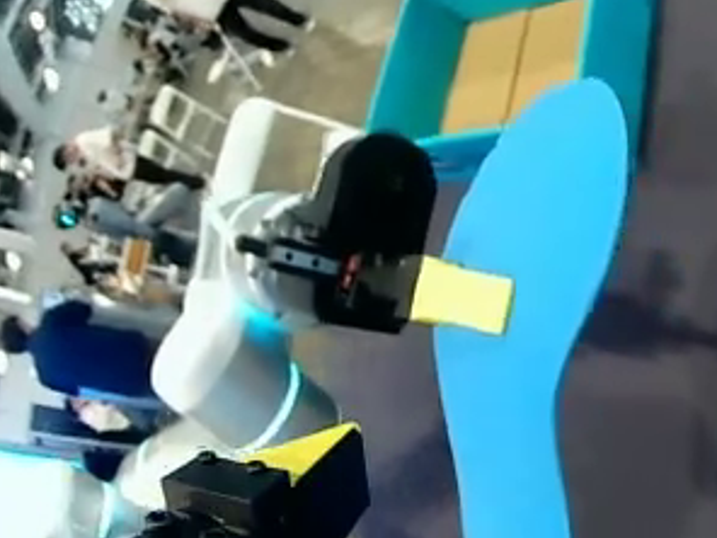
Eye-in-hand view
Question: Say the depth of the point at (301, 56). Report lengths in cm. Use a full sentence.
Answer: The depth of the point at (301, 56) is 377.5 centimetres.

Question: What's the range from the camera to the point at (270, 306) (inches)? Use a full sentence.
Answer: The camera is separated from the point at (270, 306) by 14.0 inches.

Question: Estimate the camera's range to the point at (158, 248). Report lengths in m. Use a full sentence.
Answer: The distance between the lens and the point at (158, 248) is 3.712 metres.

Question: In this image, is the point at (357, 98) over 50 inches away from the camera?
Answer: Yes

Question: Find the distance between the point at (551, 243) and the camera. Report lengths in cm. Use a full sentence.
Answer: In camera coordinates, the point at (551, 243) has a depth of 18.6 centimetres.

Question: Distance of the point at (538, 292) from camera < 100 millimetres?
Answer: No

